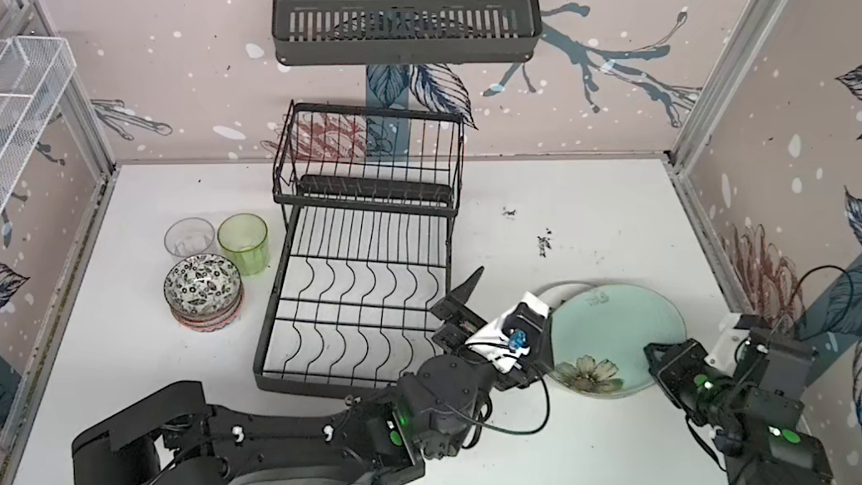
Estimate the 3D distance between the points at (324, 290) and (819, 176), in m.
0.762
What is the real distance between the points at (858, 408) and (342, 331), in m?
0.728
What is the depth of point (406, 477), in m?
0.591
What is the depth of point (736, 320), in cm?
76.4
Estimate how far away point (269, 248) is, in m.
1.038
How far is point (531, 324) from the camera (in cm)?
57.7
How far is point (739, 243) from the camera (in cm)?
109.3
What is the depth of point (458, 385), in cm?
55.5
